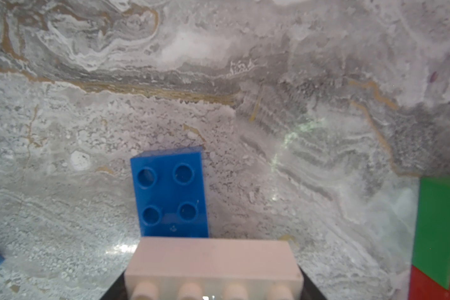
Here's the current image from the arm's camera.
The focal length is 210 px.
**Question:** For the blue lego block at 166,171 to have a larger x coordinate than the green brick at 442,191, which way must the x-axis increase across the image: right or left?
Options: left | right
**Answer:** left

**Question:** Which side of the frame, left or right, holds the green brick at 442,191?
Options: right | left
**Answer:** right

